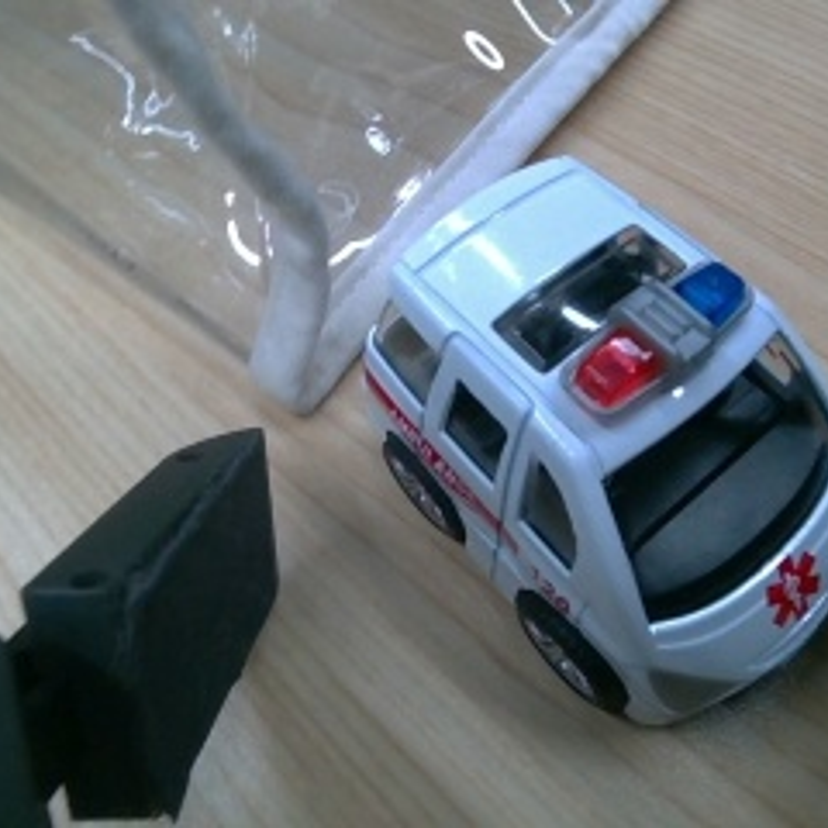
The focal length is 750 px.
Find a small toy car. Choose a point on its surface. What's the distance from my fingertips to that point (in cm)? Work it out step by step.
Where the fingertips would meet: pixel (551, 457), depth ≈ 11.2 cm
Small toy car: pixel (619, 446), depth ≈ 7.0 cm
Ahead = object depth - fingertip depth = 7.0 - 11.2 = -4.2 cm
Right of the fingertips ≈ 0.3 cm
Down from the fingertips ≈ -0.3 cm
Total distance = √(ahead² + right² + down²) = √((-4.2)² + 0.3² + (-0.3)²) = 4.2 cm
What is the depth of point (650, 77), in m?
0.152
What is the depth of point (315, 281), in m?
0.101
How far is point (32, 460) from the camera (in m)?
0.112
